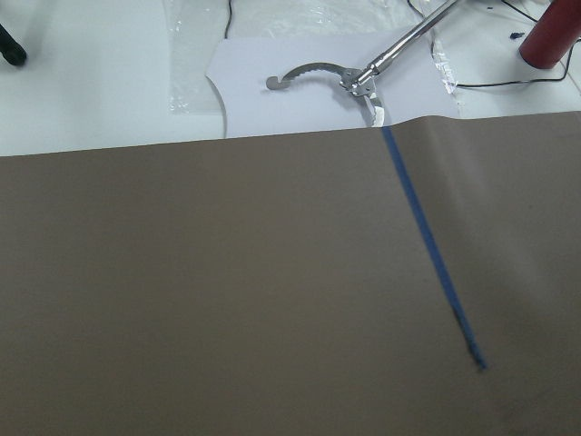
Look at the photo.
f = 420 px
Quick one: depth of the surface at x=388, y=31, in m? Round it.
0.67 m
Can you tell how far the surface at x=311, y=309 is from the camera, in m? Round it.
0.35 m
If I'm looking through this camera, how far away is the surface at x=221, y=168, in m? Round it.
0.41 m
What margin of depth does the surface at x=472, y=93 have over the surface at x=350, y=259, in m? Round it.
0.26 m
Camera distance of the surface at x=23, y=229, in m? Round it.
0.36 m
Now find how far the surface at x=350, y=259 is from the surface at x=221, y=168. Use m. Round it.
0.15 m
Is the surface at x=326, y=159 nearer than 0.2 m to the camera or not?
no
